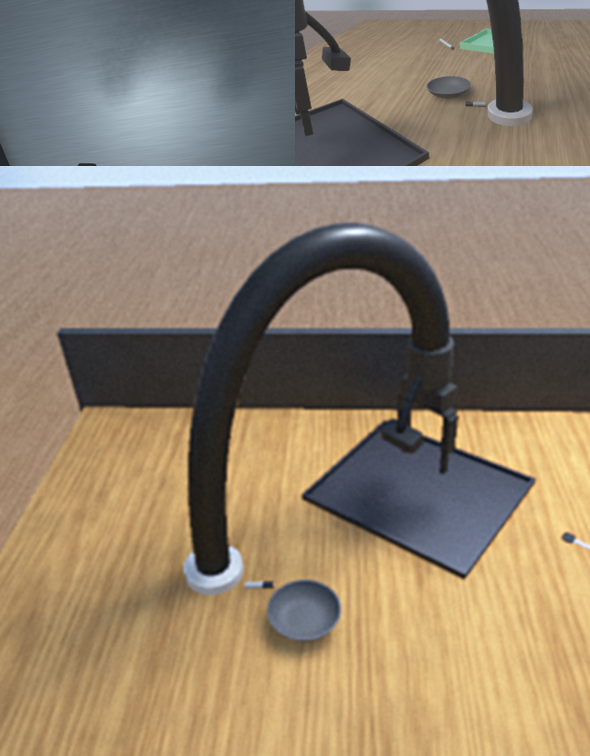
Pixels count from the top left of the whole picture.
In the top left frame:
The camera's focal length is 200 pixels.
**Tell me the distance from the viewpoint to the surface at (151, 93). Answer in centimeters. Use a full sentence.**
In camera coordinates, the surface at (151, 93) has a depth of 15.5 cm.

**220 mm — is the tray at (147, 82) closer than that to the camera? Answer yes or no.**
Yes

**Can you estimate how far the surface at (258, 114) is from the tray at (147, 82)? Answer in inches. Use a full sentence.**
Taking depth into account, the tray at (147, 82) and the surface at (258, 114) are 3.5 in apart.

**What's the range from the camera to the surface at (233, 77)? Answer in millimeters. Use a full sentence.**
In camera coordinates, the surface at (233, 77) has a depth of 148 mm.

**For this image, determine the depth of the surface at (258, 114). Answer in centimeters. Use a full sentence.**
From the lens, the surface at (258, 114) is about 15.5 cm away.

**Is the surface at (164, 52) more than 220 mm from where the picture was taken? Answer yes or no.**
No

